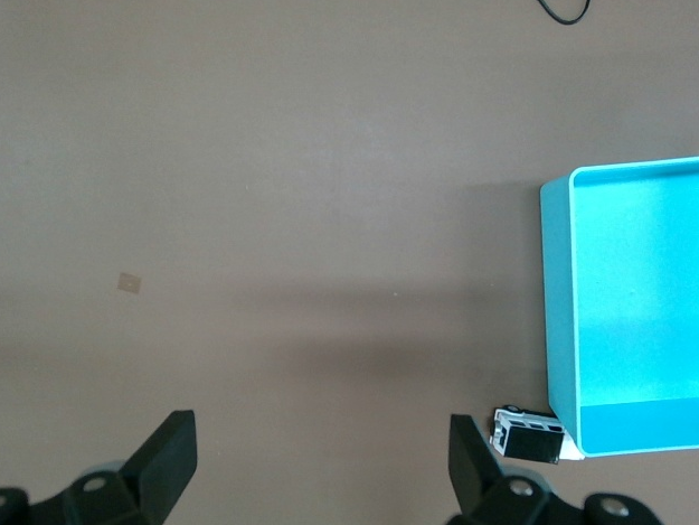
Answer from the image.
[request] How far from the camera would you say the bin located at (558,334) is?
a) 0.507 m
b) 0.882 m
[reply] a
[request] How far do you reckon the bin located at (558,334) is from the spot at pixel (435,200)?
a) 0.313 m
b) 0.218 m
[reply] b
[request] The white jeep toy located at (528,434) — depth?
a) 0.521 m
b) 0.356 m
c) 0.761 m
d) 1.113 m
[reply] a
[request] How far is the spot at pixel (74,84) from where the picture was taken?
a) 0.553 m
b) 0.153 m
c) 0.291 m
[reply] a
